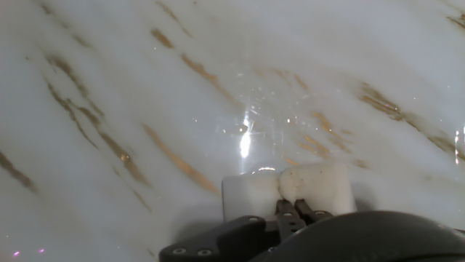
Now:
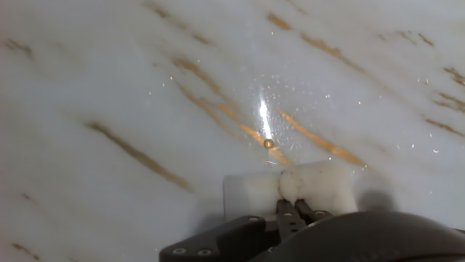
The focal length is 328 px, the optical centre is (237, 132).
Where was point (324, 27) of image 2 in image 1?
[206, 51]
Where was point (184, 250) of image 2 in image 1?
on the gripper
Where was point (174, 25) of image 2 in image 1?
[57, 22]
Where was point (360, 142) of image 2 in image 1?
[217, 170]
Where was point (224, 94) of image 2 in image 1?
[91, 100]
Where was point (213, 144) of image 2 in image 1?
[69, 148]
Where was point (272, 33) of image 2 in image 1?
[153, 47]
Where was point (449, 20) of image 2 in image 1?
[328, 66]
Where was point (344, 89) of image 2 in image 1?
[213, 116]
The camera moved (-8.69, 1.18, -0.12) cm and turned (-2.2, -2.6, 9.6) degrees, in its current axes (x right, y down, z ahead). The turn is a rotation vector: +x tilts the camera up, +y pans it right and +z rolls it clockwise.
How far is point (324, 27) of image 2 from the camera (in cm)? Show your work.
Same point in image 1: (206, 51)
Lens distortion: small
With the camera's turn undone = (206, 51) rotated by (2.2, 2.6, -9.6) degrees = (206, 43)
Shift in x = 206 − 324 = -118 px
Pixels from centre = 206 − 237 = -31 px
Depth = (focal length × move right − pixels from centre × move ahead) ÷ shift = (328 × (-8.69) − (-31) × (-0.12)) ÷ (-118) = (-2850.32 − 3.72) ÷ (-118) = -2854.04 ÷ (-118) = 24.2 cm
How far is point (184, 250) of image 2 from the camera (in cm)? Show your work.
Same point in image 1: it moves with the camera, so can't triangulate
Estimated depth ≈ 10.6 cm
